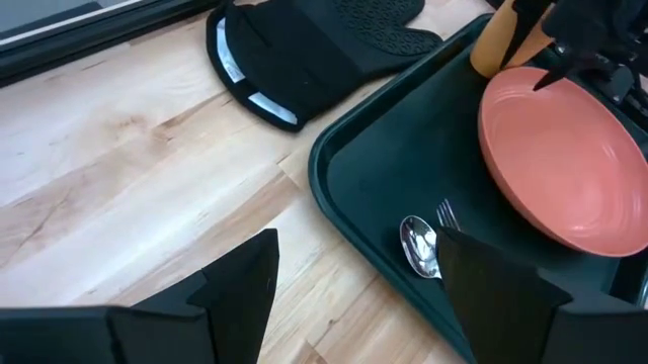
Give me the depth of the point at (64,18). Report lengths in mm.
292 millimetres
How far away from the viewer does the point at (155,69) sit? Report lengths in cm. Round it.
31 centimetres
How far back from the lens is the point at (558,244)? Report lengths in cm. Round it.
36 centimetres
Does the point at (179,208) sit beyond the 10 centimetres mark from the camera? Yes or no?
Yes
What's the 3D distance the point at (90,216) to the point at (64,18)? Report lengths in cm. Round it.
19 centimetres
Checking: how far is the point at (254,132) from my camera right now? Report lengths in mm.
312 millimetres
